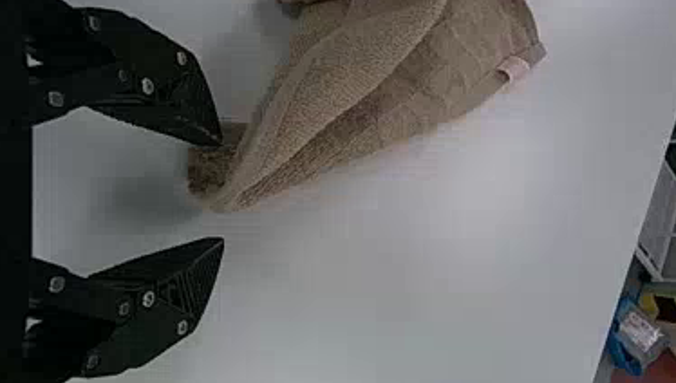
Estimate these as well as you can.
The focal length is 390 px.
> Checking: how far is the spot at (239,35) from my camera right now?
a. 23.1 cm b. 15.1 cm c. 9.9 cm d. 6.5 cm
a. 23.1 cm
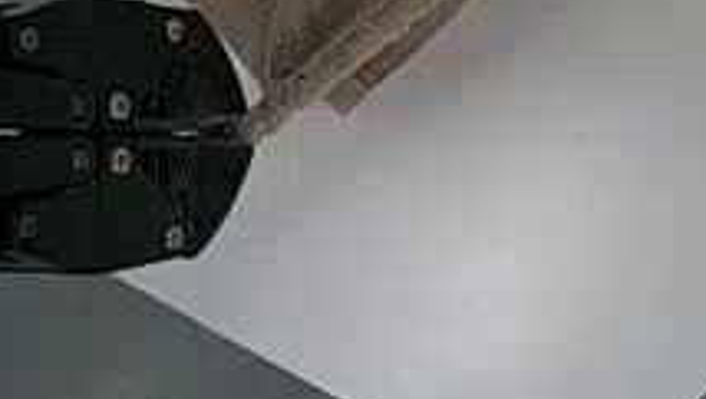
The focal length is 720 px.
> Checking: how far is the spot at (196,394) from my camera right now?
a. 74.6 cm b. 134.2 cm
b. 134.2 cm
